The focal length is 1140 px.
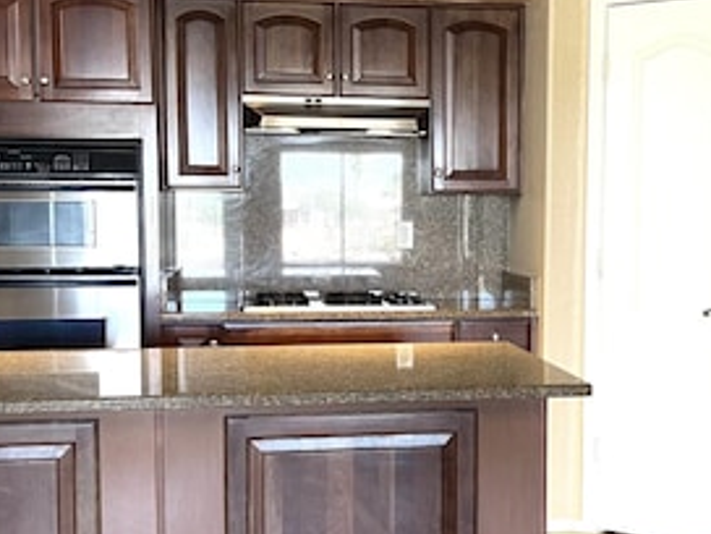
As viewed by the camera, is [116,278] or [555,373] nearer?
[555,373]

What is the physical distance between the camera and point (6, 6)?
4355 millimetres

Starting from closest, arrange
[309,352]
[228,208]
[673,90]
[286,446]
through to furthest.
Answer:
[286,446], [309,352], [673,90], [228,208]

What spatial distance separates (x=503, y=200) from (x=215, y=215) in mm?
1251

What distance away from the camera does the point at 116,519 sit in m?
2.65

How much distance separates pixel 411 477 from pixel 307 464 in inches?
9.9

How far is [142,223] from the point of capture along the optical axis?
4387 millimetres

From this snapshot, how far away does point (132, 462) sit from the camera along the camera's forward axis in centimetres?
265

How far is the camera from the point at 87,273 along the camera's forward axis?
14.2 ft

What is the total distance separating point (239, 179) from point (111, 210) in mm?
538

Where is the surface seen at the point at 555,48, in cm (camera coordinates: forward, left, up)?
(440, -78, 84)

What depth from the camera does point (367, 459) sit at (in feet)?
8.85

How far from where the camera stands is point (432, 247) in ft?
16.6

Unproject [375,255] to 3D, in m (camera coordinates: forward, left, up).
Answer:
(5.06, -0.09, 0.05)

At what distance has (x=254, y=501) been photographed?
8.79 ft

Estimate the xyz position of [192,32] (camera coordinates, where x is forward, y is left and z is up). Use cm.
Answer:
(459, 63, 91)

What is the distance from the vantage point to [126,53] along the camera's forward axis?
4.39 m

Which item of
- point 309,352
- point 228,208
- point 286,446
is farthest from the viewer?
point 228,208

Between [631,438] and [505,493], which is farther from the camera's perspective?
[631,438]

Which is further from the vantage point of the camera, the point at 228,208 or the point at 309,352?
the point at 228,208

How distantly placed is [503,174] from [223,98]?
117cm

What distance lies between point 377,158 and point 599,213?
110cm

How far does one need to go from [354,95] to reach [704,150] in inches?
55.8
